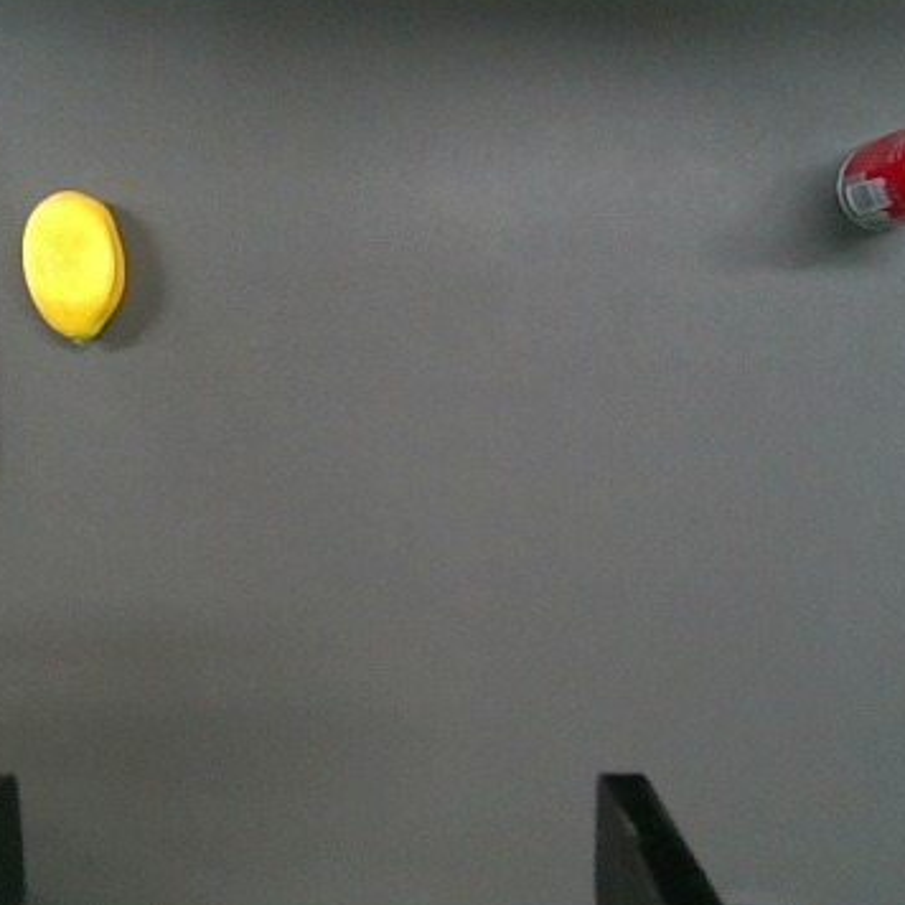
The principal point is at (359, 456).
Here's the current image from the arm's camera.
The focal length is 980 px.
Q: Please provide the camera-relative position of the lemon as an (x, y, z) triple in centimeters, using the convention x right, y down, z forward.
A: (-16.7, -12.1, 56.2)
